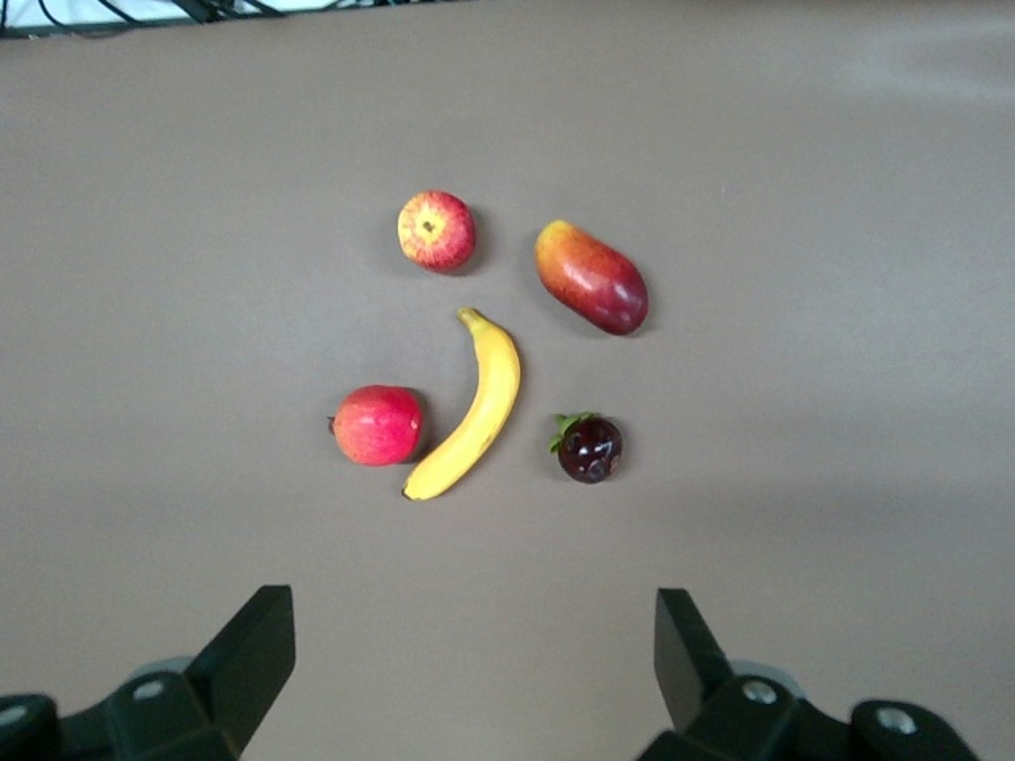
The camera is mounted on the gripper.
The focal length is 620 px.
left or right: which way does the red apple go to reach the red-orange mango? -> right
Going by the picture alone, is the red apple up or down from the yellow banana? One word. -> up
Robot gripper fingers open to 10 centimeters: is the red-orange mango narrow enough to fit between them? Yes or no? -> Yes
Would the robot find the red apple narrow enough for its fingers, which open to 9 centimeters? Yes or no? -> Yes
